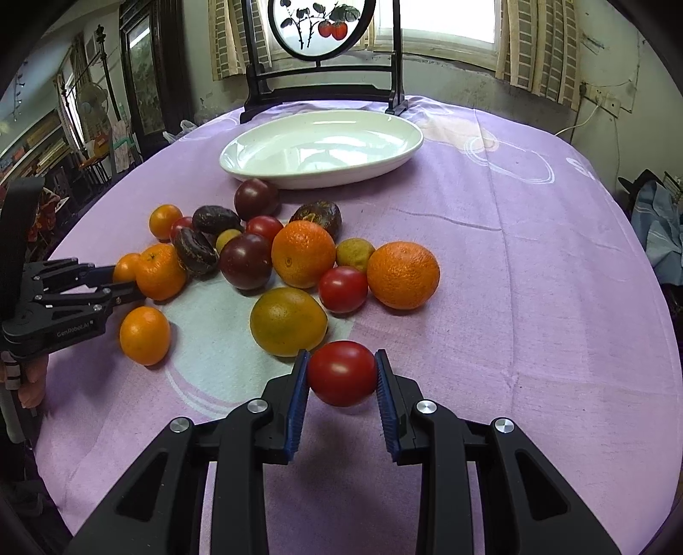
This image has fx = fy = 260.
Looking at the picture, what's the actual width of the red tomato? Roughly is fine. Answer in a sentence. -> The red tomato measures 28 mm across.
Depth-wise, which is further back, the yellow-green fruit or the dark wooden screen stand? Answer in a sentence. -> Between the yellow-green fruit and the dark wooden screen stand, the one lying at greater depth is the dark wooden screen stand.
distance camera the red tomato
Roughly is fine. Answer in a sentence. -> The camera sees the red tomato at a depth of 96 mm.
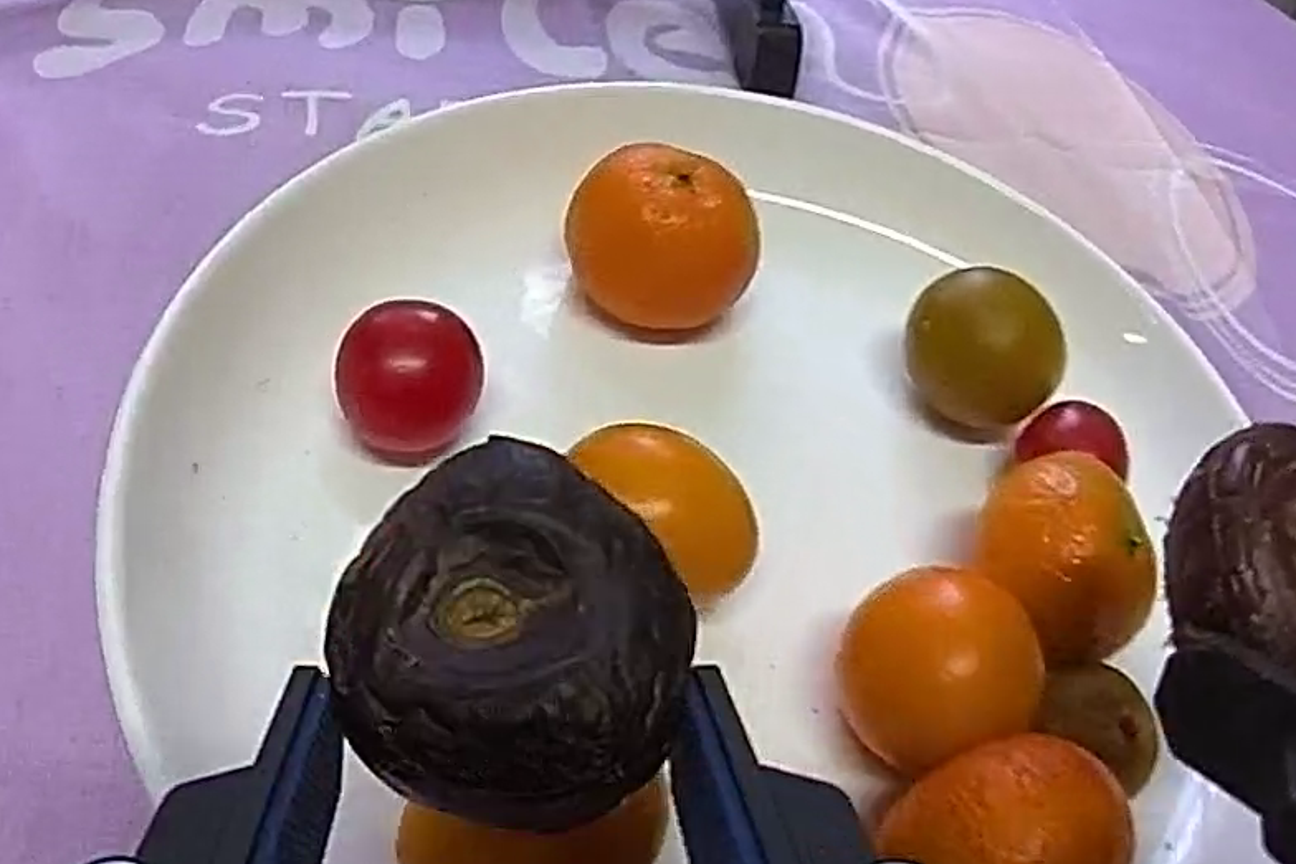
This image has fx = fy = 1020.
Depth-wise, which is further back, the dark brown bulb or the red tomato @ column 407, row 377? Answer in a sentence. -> Between the dark brown bulb and the red tomato @ column 407, row 377, the one lying at greater depth is the red tomato.
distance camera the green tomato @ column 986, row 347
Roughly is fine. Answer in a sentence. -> The camera sees the green tomato @ column 986, row 347 at a depth of 210 mm.
